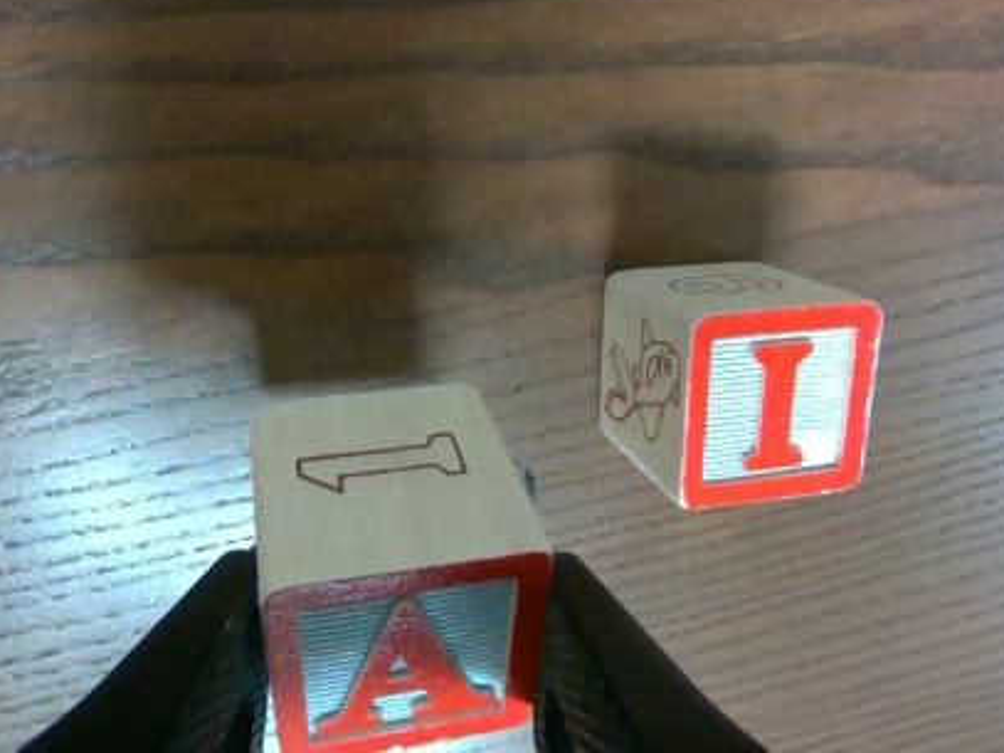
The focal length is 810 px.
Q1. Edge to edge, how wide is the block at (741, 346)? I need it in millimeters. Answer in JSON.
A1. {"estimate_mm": 40}

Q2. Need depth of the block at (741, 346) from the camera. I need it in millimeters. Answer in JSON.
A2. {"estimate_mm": 111}

